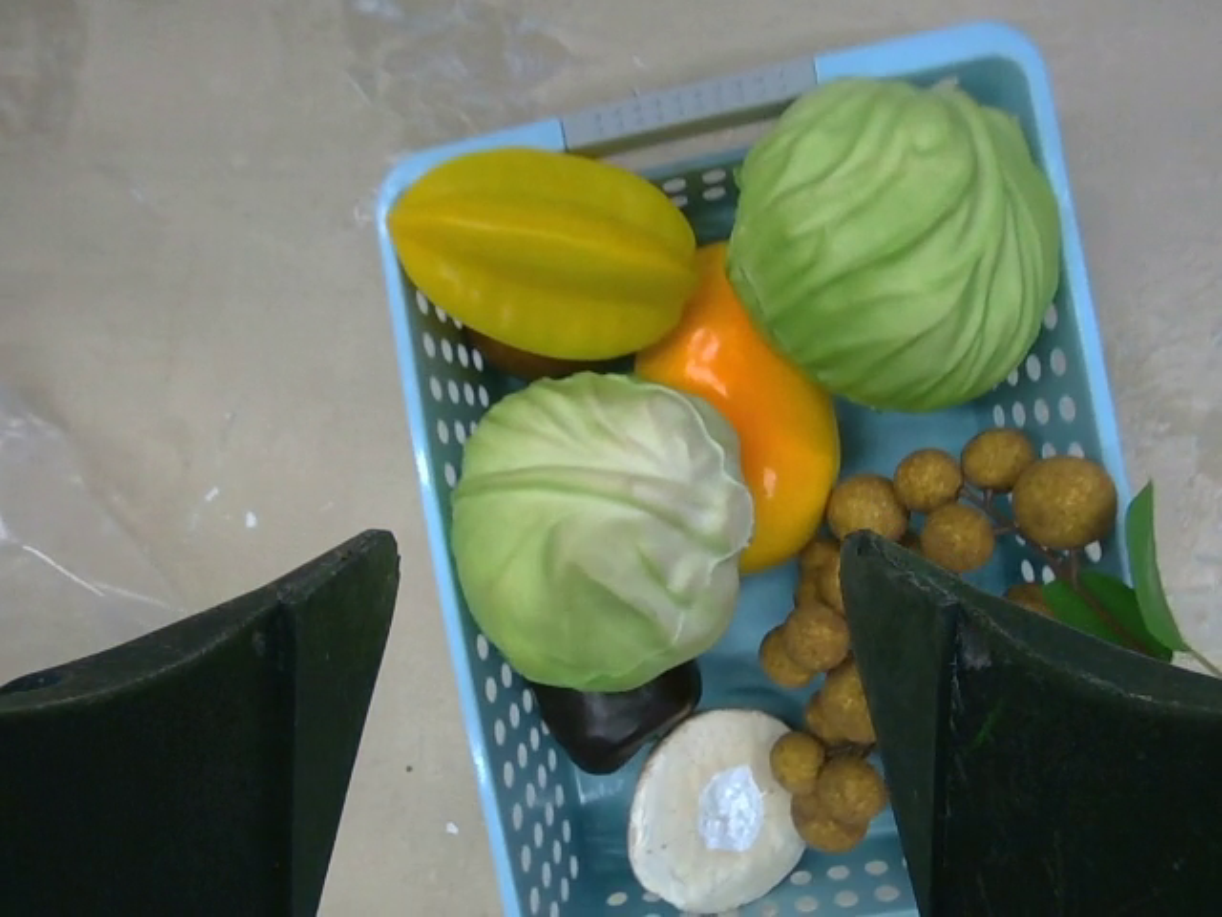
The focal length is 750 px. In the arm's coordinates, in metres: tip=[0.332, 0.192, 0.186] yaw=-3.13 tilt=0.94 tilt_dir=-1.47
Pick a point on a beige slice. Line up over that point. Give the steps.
Beige slice: at (711, 812)
Spot straight below the gripper: (641, 536)
Offset right in the picture ~ 0.014 m
Offset up in the picture ~ -0.105 m
Picture right, in the arm's axes = (cos(yaw), sin(yaw)) = (cos(-3.13), sin(-3.13)) = (-1.000, -0.012)
Picture up, in the arm's axes = (-sin(yaw), cos(yaw)) = (0.012, -1.000)
Move = offset right * picture right + offset up * picture up = 0.014 * (-1.000, -0.012) + (-0.105) * (0.012, -1.000) = (-0.015, 0.105) m
Goal = tip + move = (0.332, 0.192) + (-0.015, 0.105) = (0.317, 0.297) m
Distance to move = sqrt((-0.015)**2 + 0.105**2) = 0.106 m
Lined up before moving (within 0.02 m)? 0.106 >= 0.02, so no
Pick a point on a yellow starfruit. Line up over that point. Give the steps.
Yellow starfruit: at (545, 249)
Spot straight below the gripper: (641, 536)
Offset right in the picture ~ -0.030 m
Offset up in the picture ~ 0.083 m
Picture right, in the arm's axes = (cos(yaw), sin(yaw)) = (cos(-3.13), sin(-3.13)) = (-1.000, -0.012)
Picture up, in the arm's axes = (-sin(yaw), cos(yaw)) = (0.012, -1.000)
Move = offset right * picture right + offset up * picture up = -0.030 * (-1.000, -0.012) + 0.083 * (0.012, -1.000) = (0.031, -0.083) m
Goal = tip + move = (0.332, 0.192) + (0.031, -0.083) = (0.363, 0.109) m
Distance to move = sqrt(0.031**2 + (-0.083)**2) = 0.089 m
Lined up before moving (within 0.02 m)? 0.089 >= 0.02, so no
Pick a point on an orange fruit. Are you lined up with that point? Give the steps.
Orange fruit: at (766, 409)
Spot straight below the gripper: (641, 536)
Offset right in the picture ~ 0.034 m
Offset up in the picture ~ 0.039 m
Picture right, in the arm's axes = (cos(yaw), sin(yaw)) = (cos(-3.13), sin(-3.13)) = (-1.000, -0.012)
Picture up, in the arm's axes = (-sin(yaw), cos(yaw)) = (0.012, -1.000)
Move = offset right * picture right + offset up * picture up = 0.034 * (-1.000, -0.012) + 0.039 * (0.012, -1.000) = (-0.034, -0.039) m
Goal = tip + move = (0.332, 0.192) + (-0.034, -0.039) = (0.298, 0.153) m
Distance to move = sqrt((-0.034)**2 + (-0.039)**2) = 0.052 m
Lined up (within 0.02 m)? 0.052 >= 0.02, so no
